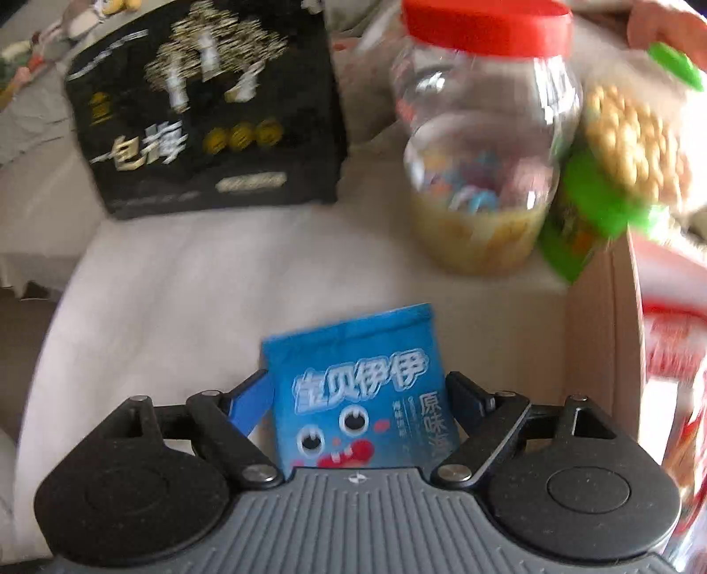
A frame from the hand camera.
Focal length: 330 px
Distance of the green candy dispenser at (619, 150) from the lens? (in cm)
Somewhere near 10.3 cm.
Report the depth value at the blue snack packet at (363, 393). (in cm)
It's roughly 14.5 cm from the lens.
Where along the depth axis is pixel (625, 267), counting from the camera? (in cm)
The camera is 10.6 cm from pixel (625, 267).
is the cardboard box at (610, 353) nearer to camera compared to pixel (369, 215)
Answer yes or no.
Yes
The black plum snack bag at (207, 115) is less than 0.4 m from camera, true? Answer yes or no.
Yes
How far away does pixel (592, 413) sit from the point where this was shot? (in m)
Looks like 0.067 m.
